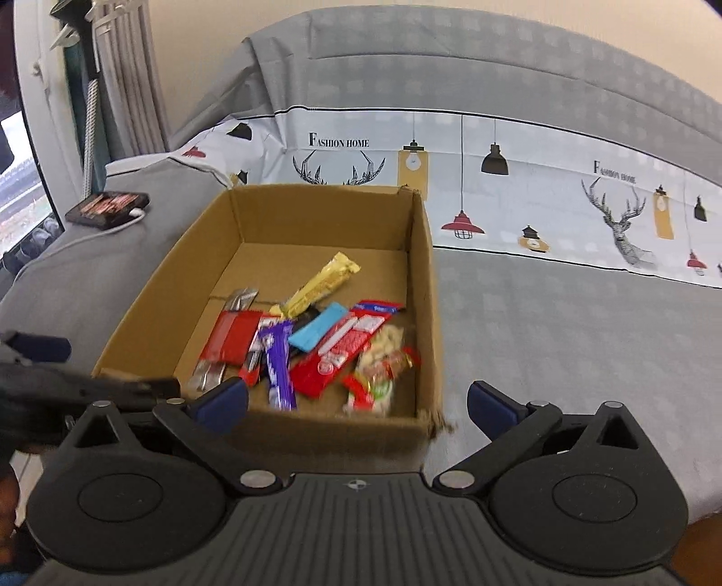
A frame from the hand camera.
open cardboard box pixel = [427, 279]
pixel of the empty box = Not in frame
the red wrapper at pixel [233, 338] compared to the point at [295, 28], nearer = red wrapper at pixel [233, 338]
